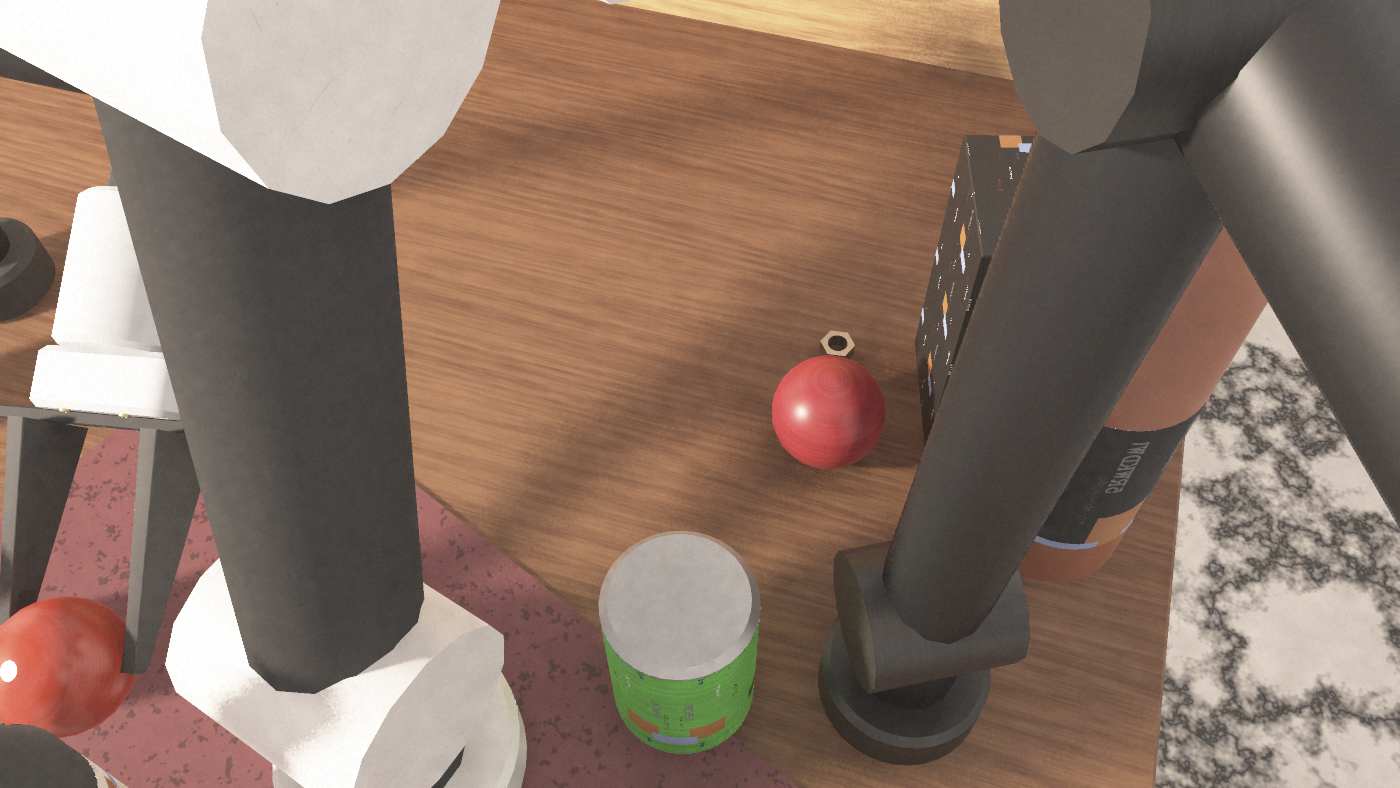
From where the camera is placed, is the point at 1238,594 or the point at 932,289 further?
the point at 1238,594

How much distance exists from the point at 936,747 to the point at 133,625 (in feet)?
1.25

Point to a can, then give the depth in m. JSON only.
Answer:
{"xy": [681, 639], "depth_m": 0.509}

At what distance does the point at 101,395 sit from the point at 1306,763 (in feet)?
4.42

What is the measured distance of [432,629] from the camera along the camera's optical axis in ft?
1.46

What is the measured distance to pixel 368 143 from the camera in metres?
0.27

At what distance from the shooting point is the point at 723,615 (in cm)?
51.5

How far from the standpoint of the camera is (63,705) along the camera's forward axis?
498 mm

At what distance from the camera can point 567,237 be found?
2.629 feet

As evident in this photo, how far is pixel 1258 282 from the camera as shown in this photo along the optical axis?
22.9 centimetres

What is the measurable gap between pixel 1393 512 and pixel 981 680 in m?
0.38

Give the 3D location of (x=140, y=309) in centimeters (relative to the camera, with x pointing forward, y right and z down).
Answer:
(52.3, -25.5, -3.9)

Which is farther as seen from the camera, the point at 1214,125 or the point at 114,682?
the point at 114,682

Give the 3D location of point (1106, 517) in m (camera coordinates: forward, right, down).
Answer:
(0.586, 0.208, 0.063)

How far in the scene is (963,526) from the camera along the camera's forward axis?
40.6 centimetres

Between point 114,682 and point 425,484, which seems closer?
point 114,682

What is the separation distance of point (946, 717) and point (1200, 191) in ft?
1.23

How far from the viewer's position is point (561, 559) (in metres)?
0.66
